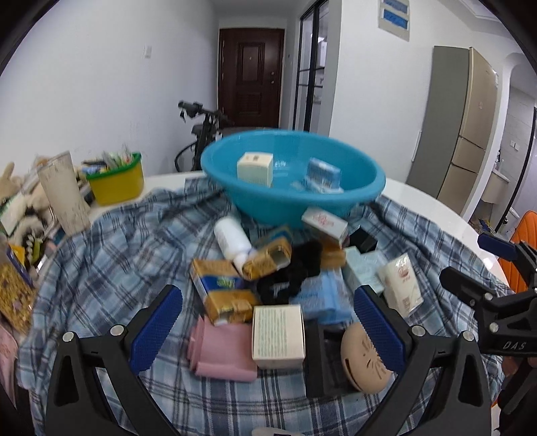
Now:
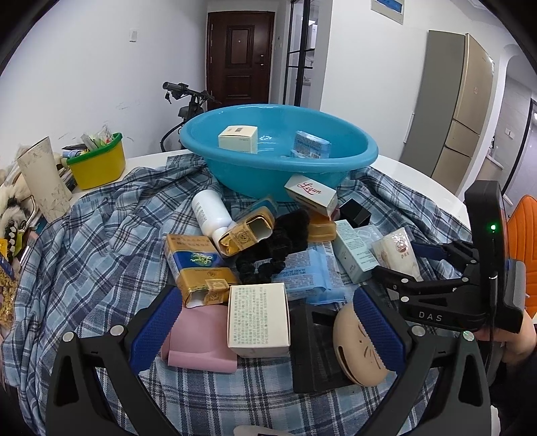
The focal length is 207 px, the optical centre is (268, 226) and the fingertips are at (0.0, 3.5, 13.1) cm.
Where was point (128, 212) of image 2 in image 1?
[150, 233]
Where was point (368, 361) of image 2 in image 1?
[370, 371]
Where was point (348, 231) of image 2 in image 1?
[356, 258]
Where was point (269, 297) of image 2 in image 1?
[287, 317]
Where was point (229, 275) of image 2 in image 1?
[250, 296]
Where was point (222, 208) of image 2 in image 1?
[242, 235]
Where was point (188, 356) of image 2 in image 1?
[214, 367]
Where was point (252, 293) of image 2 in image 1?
[273, 313]
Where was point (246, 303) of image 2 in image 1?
[268, 322]
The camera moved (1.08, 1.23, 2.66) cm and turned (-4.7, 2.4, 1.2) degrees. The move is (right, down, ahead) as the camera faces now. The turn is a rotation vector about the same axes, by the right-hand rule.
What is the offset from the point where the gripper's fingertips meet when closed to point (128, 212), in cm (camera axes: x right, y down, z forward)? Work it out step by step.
Same point in image 1: (150, 233)
Lens distortion: too large to triangulate
Depth ≈ 27.0 cm
Right of the camera ≈ -22.0 cm
Down from the camera ≈ -2.1 cm
From the fingertips = (right, down, depth) - fingertips = (-22.0, -2.1, 27.0) - (0.0, 3.5, 13.1) = (-22.0, -5.6, 13.9) cm
Between the fingers? no
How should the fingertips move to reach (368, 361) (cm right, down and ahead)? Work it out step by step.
Same point in image 1: (370, 371)
Lens distortion: too large to triangulate
Depth ≈ 11.8 cm
Right of the camera ≈ 7.6 cm
Down from the camera ≈ 10.2 cm
From the fingertips = (right, down, depth) - fingertips = (7.6, 10.2, 11.8) - (0.0, 3.5, 13.1) = (7.6, 6.7, -1.3) cm
Between the fingers? no
